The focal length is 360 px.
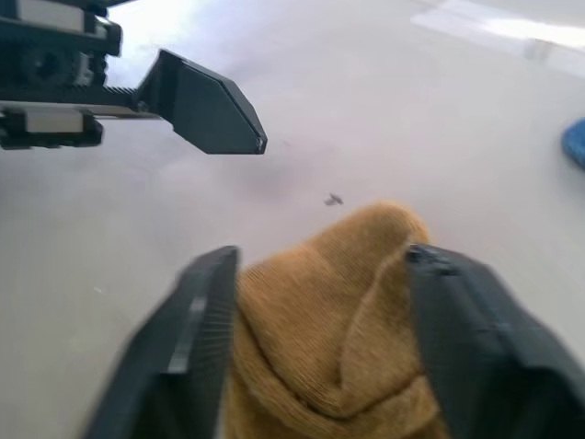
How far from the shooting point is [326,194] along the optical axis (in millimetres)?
182

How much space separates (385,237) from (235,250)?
60mm

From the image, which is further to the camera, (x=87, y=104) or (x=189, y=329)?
(x=87, y=104)

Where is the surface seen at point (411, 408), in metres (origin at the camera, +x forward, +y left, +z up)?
(0.086, -0.028, -0.045)

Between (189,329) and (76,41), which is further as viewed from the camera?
(76,41)

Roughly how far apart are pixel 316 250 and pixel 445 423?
0.243ft

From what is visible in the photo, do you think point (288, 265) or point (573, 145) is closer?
point (288, 265)

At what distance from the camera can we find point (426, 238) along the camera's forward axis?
0.126m

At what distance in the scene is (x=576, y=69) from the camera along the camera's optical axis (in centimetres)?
23.4

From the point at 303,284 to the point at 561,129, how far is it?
18.0 centimetres

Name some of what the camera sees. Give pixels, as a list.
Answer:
- sock [339, 322]

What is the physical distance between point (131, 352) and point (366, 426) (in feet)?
0.196

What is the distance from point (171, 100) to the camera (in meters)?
0.155

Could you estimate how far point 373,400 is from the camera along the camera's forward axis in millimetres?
91

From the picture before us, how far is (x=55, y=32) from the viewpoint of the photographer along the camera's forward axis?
12.8 cm

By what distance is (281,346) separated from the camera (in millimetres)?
106

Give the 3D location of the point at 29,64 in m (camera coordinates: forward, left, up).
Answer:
(0.131, 0.097, 0.057)

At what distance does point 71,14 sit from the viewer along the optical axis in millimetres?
128
